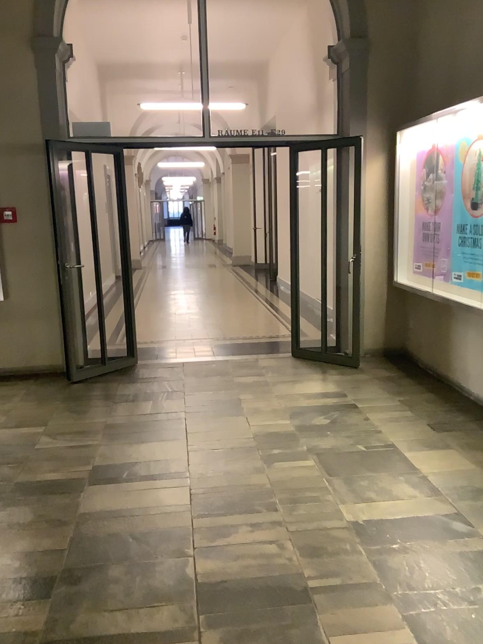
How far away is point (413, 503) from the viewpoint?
333 centimetres

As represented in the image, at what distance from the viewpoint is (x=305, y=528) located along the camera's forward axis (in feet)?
10.2

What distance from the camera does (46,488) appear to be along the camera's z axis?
367cm

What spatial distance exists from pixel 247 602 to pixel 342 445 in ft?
5.91

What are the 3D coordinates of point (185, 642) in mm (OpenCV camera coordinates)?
(-200, 1144, 2313)

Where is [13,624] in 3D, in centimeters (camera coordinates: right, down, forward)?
(-86, 114, 246)

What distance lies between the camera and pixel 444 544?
9.59 feet

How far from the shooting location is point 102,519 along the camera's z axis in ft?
10.7

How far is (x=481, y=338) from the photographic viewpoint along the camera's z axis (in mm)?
4775

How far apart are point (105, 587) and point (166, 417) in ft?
7.30

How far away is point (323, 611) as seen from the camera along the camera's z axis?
97.0 inches

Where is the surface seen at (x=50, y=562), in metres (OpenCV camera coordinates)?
(-0.84, 1.06, 2.88)

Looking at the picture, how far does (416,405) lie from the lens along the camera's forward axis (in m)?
4.92

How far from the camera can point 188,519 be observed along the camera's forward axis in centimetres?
325
